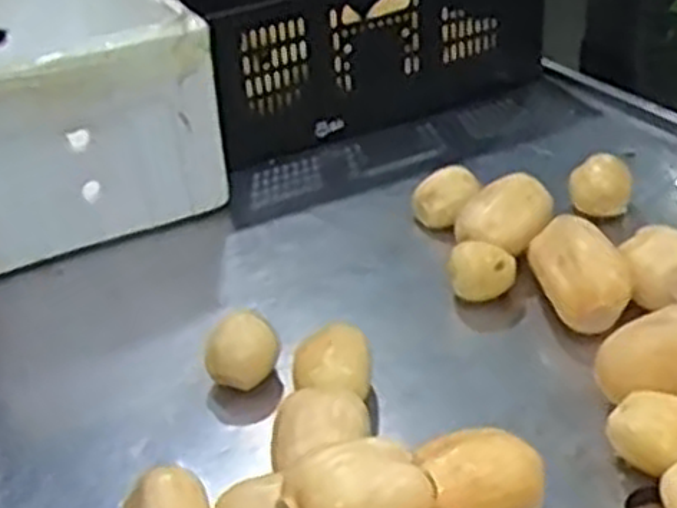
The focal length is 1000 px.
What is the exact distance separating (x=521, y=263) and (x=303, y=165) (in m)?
0.418

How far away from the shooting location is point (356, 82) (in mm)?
1492

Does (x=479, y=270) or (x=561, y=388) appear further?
(x=479, y=270)

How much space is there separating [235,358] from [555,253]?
37.2cm

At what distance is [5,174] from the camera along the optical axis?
45.33 inches

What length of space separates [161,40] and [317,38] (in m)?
0.324

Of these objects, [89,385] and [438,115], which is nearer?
[89,385]

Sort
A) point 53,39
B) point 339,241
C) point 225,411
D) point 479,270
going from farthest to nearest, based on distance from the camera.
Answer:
point 53,39
point 339,241
point 479,270
point 225,411

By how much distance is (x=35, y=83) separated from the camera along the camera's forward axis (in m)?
1.089

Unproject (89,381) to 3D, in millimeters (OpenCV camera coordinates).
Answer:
(-263, 134, 1037)

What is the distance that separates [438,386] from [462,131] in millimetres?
635

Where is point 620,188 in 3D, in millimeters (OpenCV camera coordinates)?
(345, -79, 1248)

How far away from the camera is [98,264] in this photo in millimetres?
1225

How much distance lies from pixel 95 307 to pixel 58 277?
0.339ft

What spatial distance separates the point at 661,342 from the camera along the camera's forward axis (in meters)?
0.886

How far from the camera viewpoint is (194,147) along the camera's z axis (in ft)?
4.098

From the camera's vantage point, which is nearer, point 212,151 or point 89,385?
point 89,385

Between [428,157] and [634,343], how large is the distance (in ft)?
2.029

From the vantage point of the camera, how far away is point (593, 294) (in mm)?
1028

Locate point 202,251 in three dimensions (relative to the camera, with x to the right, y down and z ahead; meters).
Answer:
(-0.165, -0.002, 1.211)

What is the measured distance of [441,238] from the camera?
1.233m

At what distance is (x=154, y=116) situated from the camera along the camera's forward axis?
1.207 meters

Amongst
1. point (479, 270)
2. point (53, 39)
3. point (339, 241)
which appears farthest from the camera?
point (53, 39)
